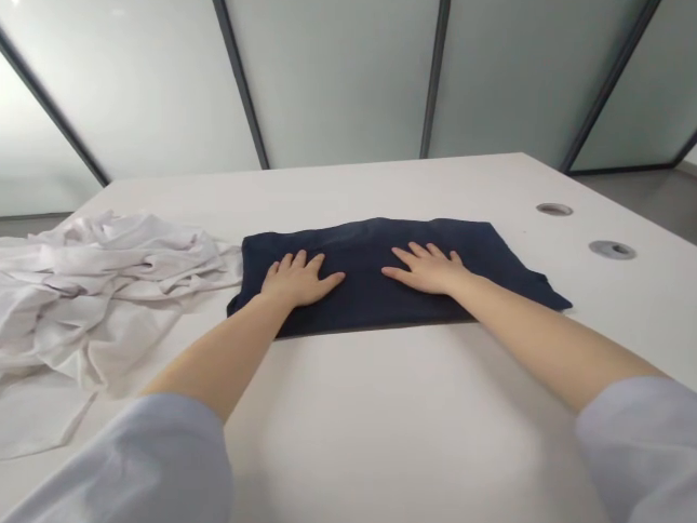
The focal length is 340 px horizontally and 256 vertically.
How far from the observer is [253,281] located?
0.51m

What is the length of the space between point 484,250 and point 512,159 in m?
0.65

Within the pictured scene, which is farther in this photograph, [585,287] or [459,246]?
[459,246]

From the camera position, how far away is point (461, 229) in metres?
0.63

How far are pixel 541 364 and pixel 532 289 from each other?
17.9 cm

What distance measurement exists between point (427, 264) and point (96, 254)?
44.9 centimetres

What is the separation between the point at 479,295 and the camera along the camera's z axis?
411 mm

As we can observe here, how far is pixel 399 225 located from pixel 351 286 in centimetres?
21.0

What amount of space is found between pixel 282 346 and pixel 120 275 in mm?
258

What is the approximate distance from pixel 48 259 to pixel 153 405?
0.34 meters

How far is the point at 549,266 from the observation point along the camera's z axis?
538 mm

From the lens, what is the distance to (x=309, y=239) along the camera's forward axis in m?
0.62

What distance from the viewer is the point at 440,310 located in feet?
1.51

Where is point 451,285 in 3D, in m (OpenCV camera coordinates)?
(0.137, 0.042, 0.449)

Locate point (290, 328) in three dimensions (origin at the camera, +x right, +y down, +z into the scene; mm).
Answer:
(-78, 120, 454)

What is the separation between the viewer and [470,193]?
0.81 m

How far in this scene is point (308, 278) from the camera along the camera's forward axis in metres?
0.50

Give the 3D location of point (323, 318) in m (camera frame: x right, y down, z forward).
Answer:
(-0.033, 0.104, 0.468)

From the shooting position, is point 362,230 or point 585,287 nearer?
point 585,287

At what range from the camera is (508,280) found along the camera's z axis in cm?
50.1

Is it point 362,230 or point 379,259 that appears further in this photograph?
point 362,230
